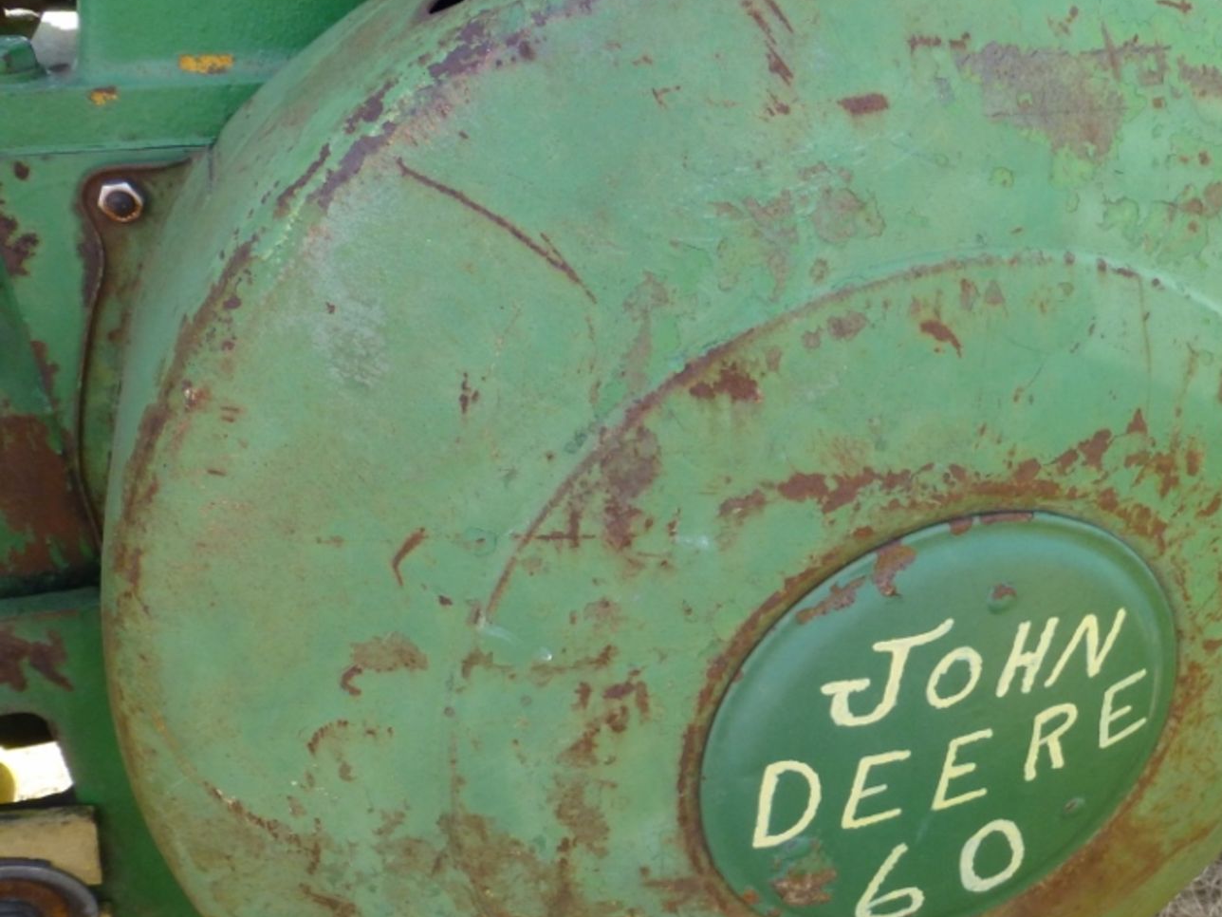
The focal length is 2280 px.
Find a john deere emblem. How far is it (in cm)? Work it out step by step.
Position in the image: (938, 725)
Edges: (728, 878), (1150, 572)
Apparent span = sqrt((1150 - 728)^2 + (878 - 572)^2) = 521 px
Physical span ≈ 20.4 cm
Depth = focal length * physical span / apparent span = 2280 * 20.4 / 521 = 89.3 cm
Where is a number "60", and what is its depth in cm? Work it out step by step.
Position in the image: (970, 874)
Edges: (855, 911), (1023, 840)
Apparent span = sqrt((1023 - 855)^2 + (911 - 840)^2) = 182 px
Physical span ≈ 7.4 cm
Depth = focal length * physical span / apparent span = 2280 * 7.4 / 182 = 92.7 cm
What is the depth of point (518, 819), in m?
0.847
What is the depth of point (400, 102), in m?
0.778
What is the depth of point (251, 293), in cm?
78.1
